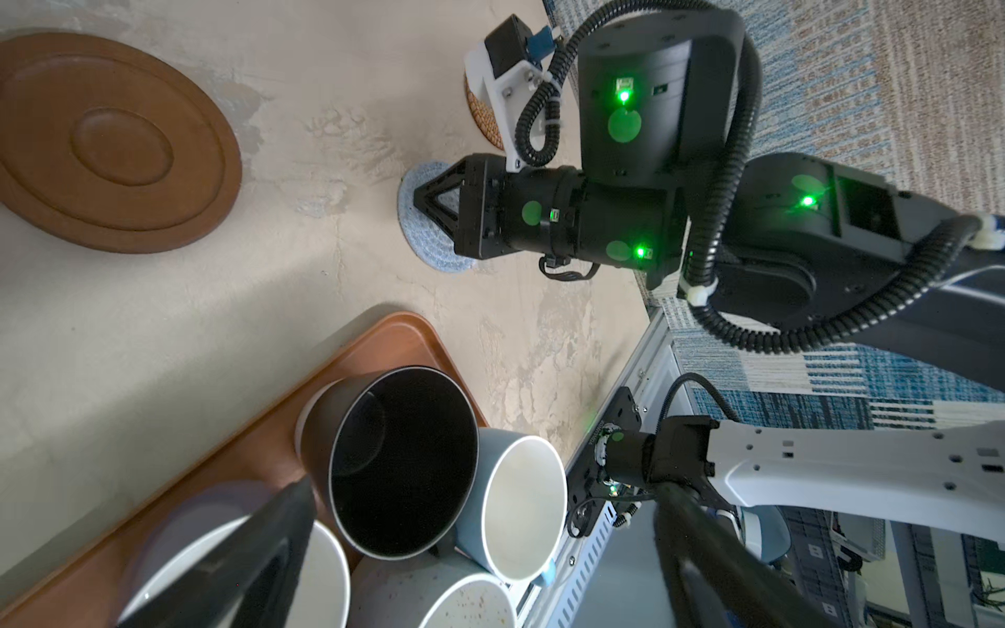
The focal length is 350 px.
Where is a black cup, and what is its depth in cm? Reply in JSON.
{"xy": [389, 430], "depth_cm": 26.8}
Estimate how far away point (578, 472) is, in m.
0.429
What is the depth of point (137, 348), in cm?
19.5
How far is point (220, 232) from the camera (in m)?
0.226
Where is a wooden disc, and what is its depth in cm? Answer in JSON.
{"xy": [120, 153], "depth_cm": 19.5}
